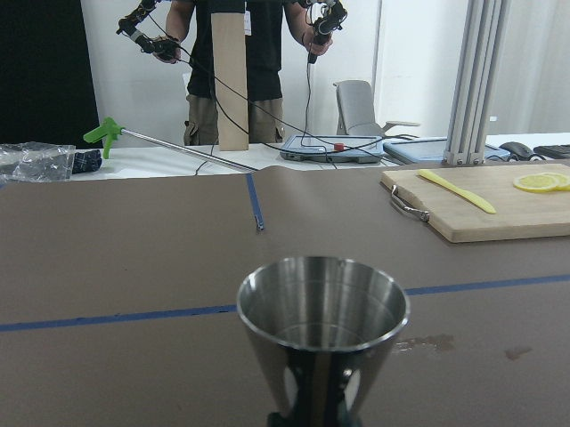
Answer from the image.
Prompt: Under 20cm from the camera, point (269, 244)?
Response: no

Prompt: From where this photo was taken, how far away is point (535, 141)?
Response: approximately 144.2cm

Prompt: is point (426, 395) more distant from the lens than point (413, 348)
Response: no

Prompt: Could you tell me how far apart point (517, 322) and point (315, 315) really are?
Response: approximately 24.5cm

